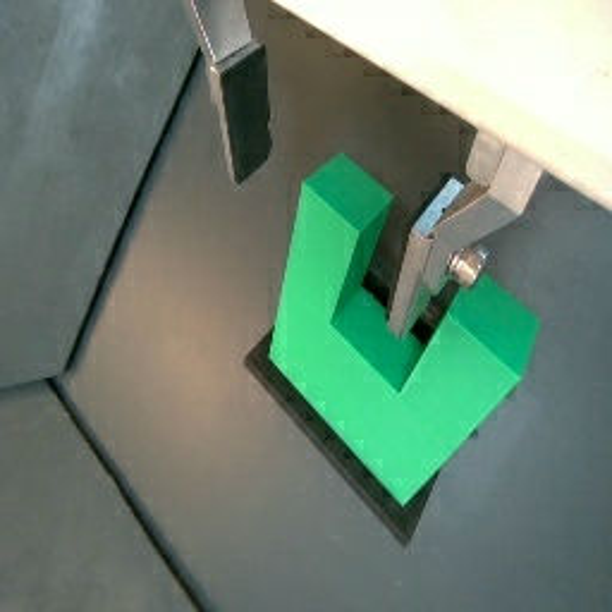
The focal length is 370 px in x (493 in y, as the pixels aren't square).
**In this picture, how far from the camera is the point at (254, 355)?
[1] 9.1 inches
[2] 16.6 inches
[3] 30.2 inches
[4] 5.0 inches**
1

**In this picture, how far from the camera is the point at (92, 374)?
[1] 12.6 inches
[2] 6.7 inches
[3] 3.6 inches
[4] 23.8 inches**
1

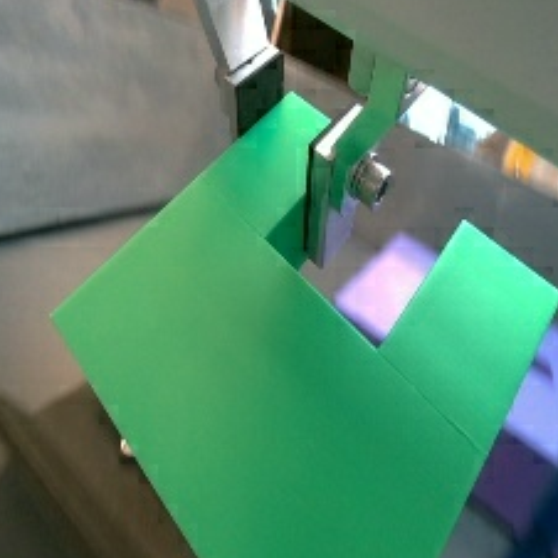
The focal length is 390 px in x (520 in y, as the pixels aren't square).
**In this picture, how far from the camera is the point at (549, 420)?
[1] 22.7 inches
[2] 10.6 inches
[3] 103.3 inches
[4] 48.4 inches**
2

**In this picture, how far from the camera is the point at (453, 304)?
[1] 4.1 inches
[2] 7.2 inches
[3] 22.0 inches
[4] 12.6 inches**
1

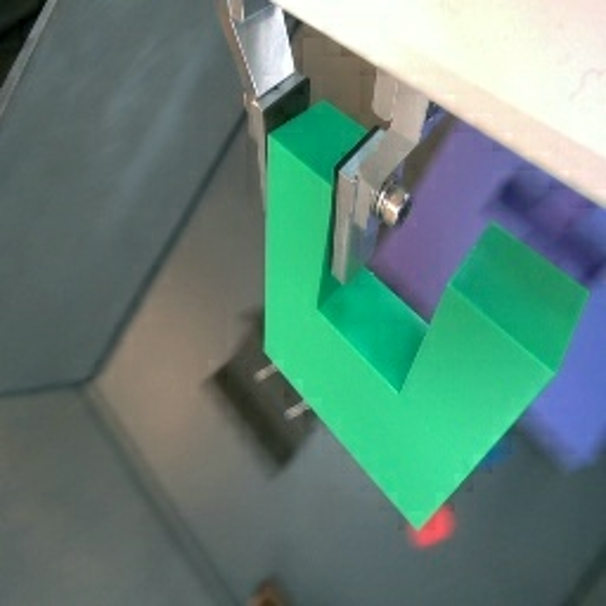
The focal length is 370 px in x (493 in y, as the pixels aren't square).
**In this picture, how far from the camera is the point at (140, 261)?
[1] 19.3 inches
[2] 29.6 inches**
1

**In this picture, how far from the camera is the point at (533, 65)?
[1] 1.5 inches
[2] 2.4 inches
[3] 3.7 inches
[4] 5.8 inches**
2

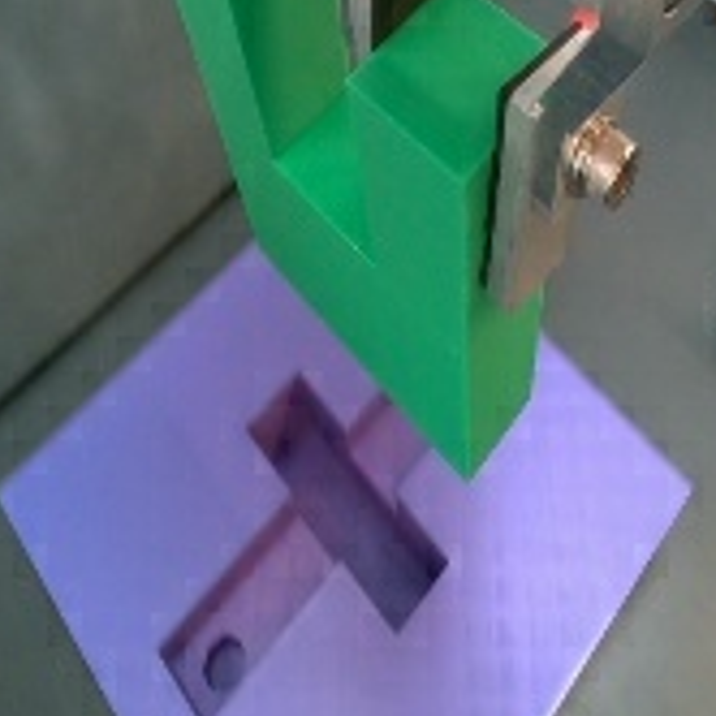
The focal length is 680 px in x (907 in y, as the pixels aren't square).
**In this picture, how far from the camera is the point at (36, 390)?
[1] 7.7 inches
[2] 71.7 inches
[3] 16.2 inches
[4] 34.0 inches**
3

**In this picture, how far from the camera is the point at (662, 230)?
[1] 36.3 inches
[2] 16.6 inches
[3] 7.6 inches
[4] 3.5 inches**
2

